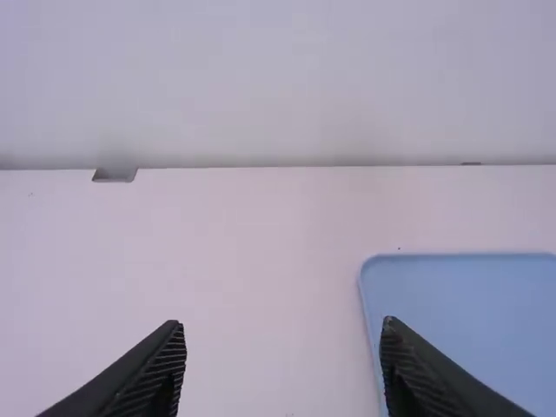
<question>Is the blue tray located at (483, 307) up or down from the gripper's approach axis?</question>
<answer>down</answer>
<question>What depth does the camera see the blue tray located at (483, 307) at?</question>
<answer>38.1 centimeters</answer>
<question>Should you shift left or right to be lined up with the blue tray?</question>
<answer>right</answer>
